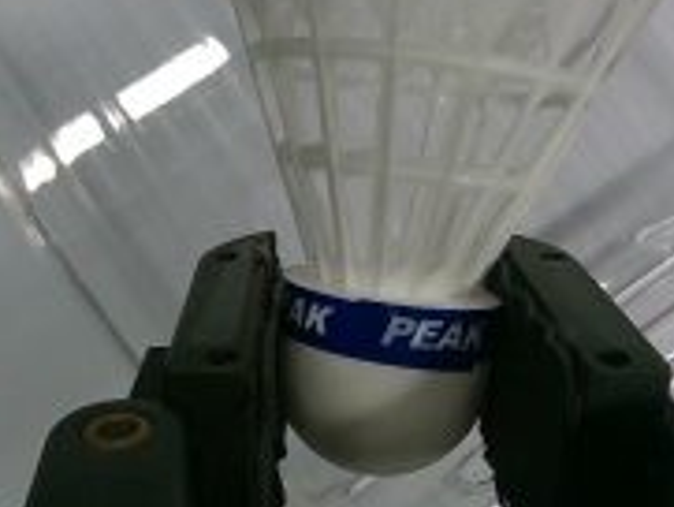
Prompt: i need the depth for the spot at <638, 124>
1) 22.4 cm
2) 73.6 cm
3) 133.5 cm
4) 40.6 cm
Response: 1)

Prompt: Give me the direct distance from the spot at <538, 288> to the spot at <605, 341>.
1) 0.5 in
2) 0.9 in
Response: 1)

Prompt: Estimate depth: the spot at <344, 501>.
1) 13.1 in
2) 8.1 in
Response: 2)

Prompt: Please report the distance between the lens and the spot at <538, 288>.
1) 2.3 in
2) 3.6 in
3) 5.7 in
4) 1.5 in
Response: 2)

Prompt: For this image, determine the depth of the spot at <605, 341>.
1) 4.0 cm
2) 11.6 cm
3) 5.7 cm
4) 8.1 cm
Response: 4)

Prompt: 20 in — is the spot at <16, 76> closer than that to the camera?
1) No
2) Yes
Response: 2)

